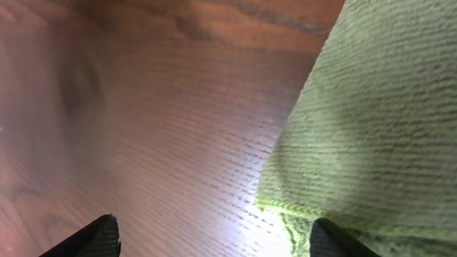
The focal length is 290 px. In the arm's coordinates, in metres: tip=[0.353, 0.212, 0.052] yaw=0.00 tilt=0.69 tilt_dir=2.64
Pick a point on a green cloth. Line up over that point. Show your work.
Green cloth: pixel (385, 161)
Spot straight below the gripper: (273, 199)
Error right in the picture ~ 0.044 m
Error up in the picture ~ 0.025 m
Picture right, in the arm's axes = (cos(yaw), sin(yaw)) = (cos(0.00), sin(0.00)) = (1.000, 0.000)
Picture up, in the arm's axes = (-sin(yaw), cos(yaw)) = (0.000, 1.000)
Move = error right * picture right + error up * picture up = 0.044 * (1.000, 0.000) + 0.025 * (0.000, 1.000) = (0.044, 0.025) m
Target = tip + move = (0.353, 0.212) + (0.044, 0.025) = (0.397, 0.237) m
Length of the move = sqrt(0.044**2 + 0.025**2) = 0.051 m
Lined up before moving (within 0.02 m)? 0.051 >= 0.02, so no
